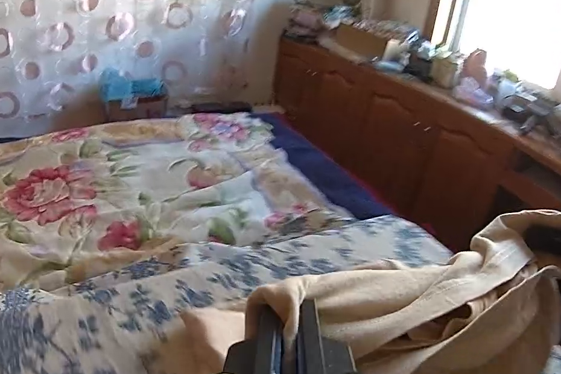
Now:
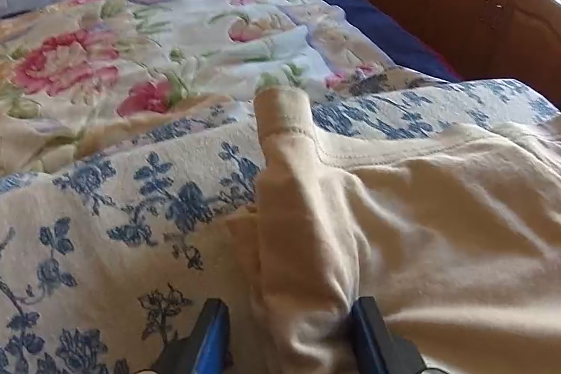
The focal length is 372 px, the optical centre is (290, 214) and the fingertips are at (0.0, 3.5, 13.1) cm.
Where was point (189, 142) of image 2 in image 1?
[161, 279]
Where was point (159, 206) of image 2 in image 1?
[144, 313]
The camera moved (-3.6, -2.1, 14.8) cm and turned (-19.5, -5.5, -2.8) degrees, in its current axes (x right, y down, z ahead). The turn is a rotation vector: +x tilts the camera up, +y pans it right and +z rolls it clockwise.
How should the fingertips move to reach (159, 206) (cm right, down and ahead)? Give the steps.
In image 1: (144, 313)
Lens distortion: too large to triangulate
Depth ~ 15.3 cm
Right of the camera ~ -5.7 cm
Down from the camera ~ -0.4 cm
Offset = (right, down, depth) - fingertips = (-5.7, -0.4, 15.3) - (0.0, 3.5, 13.1) = (-5.7, -3.9, 2.2) cm
Would the fingertips close on that exact spot? no
